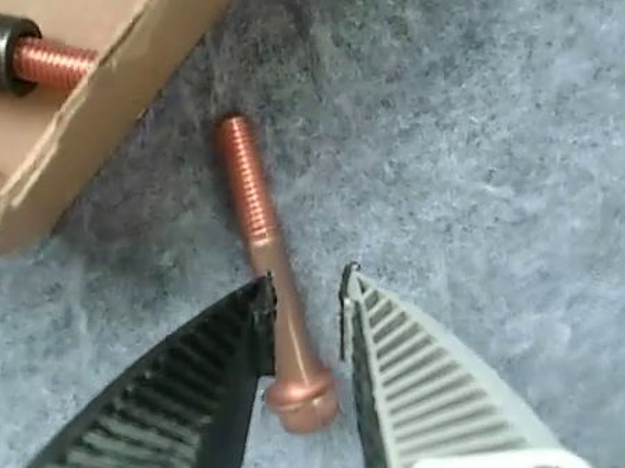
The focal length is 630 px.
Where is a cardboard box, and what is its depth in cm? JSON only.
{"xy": [74, 133], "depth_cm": 11.7}
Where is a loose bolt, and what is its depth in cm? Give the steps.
Pixel: (262, 229)
Edges: (245, 116), (308, 431)
Apparent size = √((308 − 245)² + (431 − 116)²) = 321 px
True size ≈ 8.0 cm
Depth = focal length × true size / apparent size = 630 × 8.0 / 321 = 15.7 cm
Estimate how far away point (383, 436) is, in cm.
8.4
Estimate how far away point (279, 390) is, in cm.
15.8
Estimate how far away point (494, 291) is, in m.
0.155
